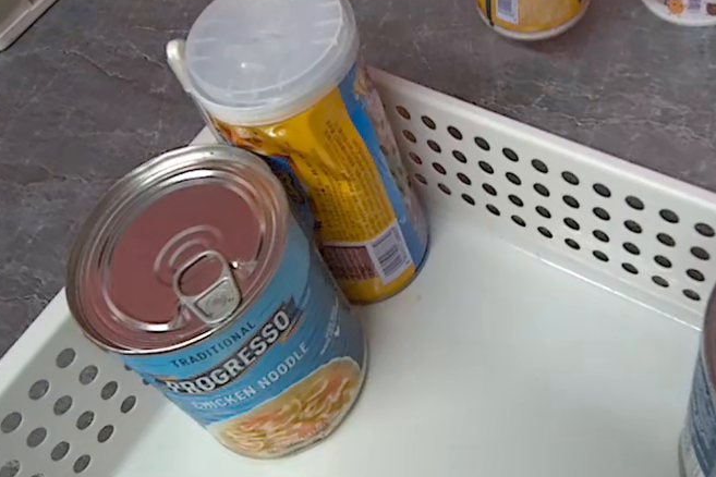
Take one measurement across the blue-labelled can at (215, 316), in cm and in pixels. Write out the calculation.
Actual size ≈ 12.9 cm
Endpoints: (133, 173), (293, 452)
Size in pixels = sqrt((293 - 133)^2 + (452 - 173)^2) = 322 px
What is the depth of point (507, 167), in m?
0.335
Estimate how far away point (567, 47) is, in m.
0.450
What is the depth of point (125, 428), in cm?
34.6
